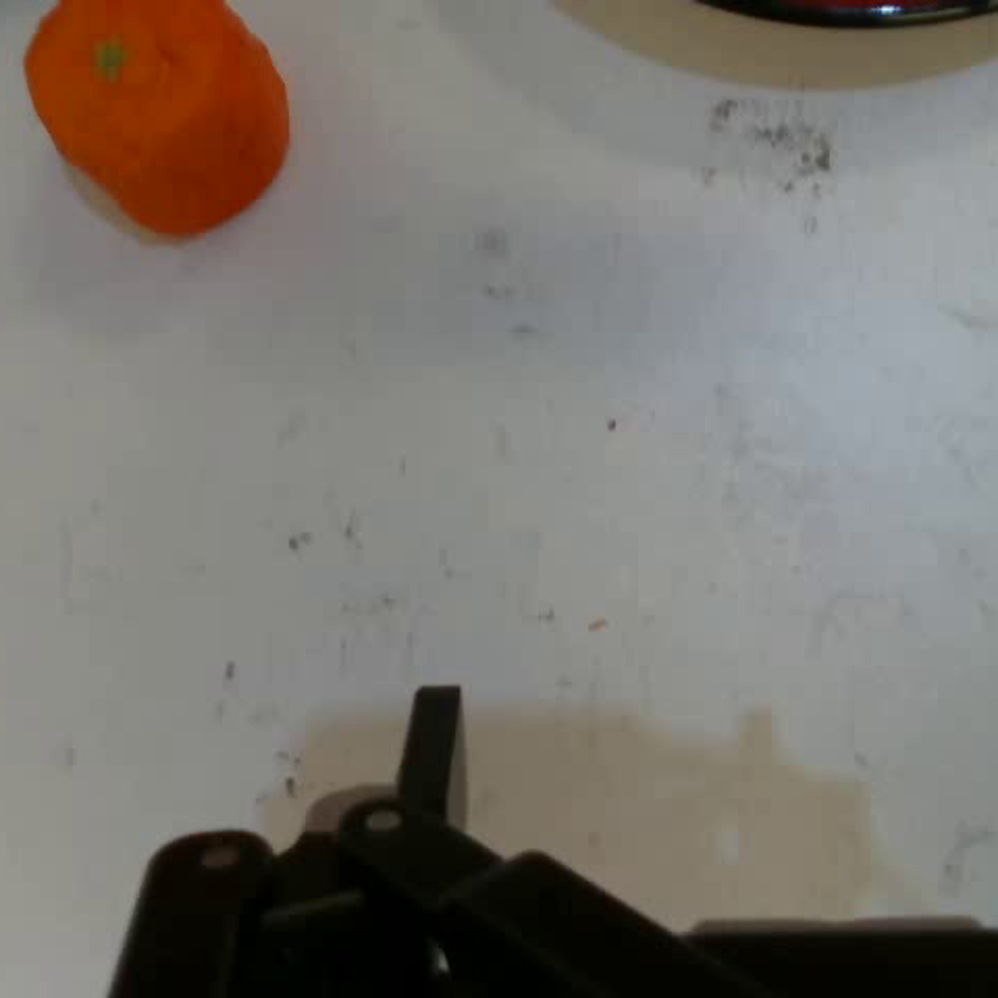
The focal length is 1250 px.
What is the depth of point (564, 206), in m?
0.351
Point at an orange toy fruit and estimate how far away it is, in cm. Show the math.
Pixel: (156, 109)
Opposite edges: (38, 118), (287, 118)
Size in the image = 287 - 38 = 249 px
Actual size ≈ 6.5 cm
Depth = focal length × actual size / size in the image = 1250 × 6.5 / 249 = 32.6 cm
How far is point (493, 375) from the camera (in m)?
0.353
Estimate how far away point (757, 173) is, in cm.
34.5
